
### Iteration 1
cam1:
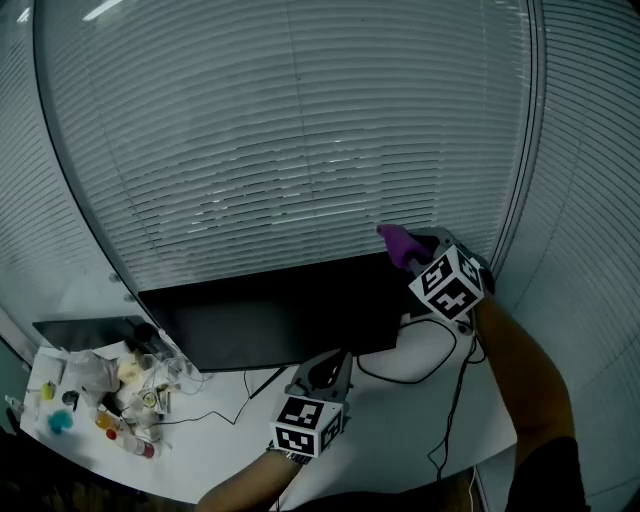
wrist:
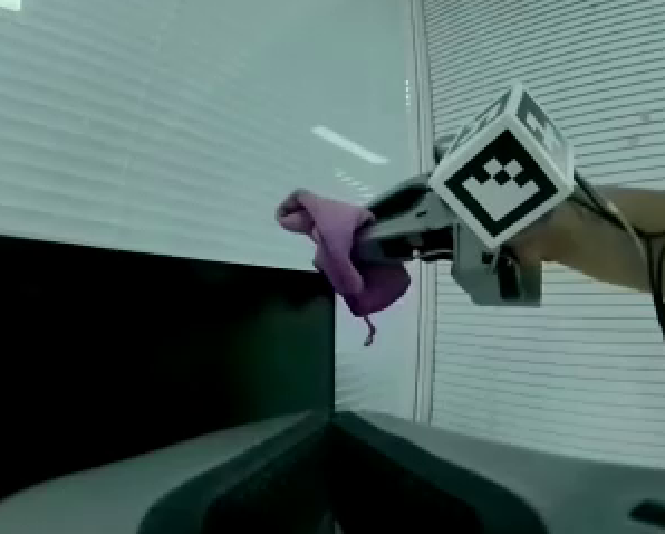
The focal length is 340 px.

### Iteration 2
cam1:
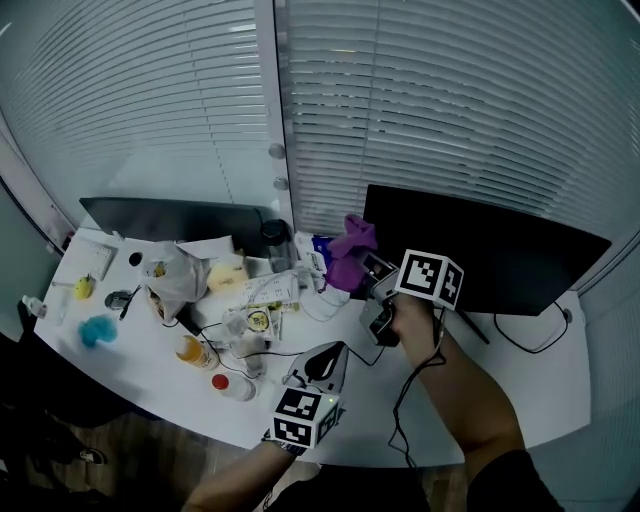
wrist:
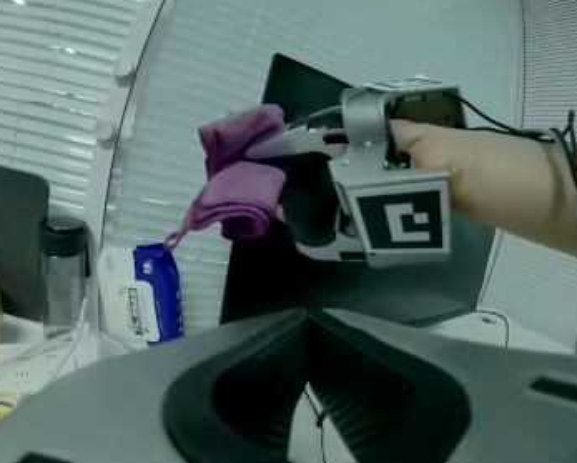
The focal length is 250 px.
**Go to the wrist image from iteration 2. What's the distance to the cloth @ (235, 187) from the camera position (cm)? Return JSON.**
{"result_cm": 19.3}

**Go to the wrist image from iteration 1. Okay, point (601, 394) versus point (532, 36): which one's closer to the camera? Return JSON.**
{"result": "point (601, 394)"}

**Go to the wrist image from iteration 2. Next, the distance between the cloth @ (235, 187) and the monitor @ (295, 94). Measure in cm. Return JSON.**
{"result_cm": 15.1}

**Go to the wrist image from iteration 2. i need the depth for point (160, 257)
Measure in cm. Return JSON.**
{"result_cm": 34.4}

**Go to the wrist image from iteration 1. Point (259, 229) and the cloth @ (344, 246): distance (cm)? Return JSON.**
{"result_cm": 23.0}

